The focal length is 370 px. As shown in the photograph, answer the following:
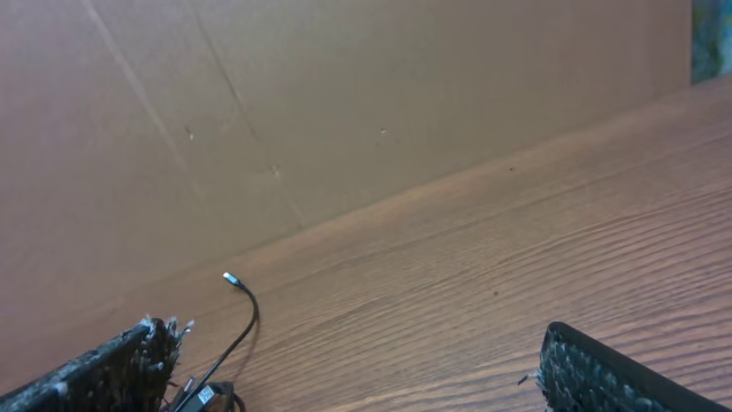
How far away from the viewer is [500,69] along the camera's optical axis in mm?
562

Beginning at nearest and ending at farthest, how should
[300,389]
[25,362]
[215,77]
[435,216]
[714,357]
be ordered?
[714,357] < [300,389] < [435,216] < [215,77] < [25,362]

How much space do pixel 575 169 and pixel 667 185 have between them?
0.11 metres

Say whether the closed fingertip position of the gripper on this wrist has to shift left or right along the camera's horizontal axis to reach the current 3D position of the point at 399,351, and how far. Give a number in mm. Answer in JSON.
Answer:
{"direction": "right", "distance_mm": 34}

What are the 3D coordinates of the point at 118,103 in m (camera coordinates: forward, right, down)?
(0.576, -0.383, -0.158)

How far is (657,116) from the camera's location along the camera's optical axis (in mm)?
524

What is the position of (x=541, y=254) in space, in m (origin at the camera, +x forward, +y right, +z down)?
(0.373, 0.181, 0.051)

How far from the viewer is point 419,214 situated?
54.8 cm

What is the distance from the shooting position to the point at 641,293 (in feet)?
0.96

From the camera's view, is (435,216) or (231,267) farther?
(231,267)

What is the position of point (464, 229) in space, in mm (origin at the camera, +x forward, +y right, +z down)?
(465, 128, 32)

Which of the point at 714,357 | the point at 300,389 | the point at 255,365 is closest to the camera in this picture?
the point at 714,357

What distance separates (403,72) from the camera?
1.847 feet

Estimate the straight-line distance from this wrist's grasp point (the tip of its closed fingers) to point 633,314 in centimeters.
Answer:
28.1

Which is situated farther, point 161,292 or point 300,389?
point 161,292

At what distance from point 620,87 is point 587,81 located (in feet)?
0.18

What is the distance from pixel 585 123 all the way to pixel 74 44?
0.79m

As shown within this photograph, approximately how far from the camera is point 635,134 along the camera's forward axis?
19.85 inches

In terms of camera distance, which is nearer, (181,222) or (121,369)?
(121,369)

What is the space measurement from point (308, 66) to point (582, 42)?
412 millimetres

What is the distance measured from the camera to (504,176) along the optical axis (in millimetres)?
545

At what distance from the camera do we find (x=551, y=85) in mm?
573

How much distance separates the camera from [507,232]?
42.7 cm

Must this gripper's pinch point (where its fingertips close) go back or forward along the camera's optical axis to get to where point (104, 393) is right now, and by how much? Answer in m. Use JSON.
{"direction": "back", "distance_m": 0.027}

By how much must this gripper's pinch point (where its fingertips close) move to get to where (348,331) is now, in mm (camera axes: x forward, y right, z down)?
(292, -15, 98)

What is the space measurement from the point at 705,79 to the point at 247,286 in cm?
77.1

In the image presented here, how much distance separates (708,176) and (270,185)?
574 mm
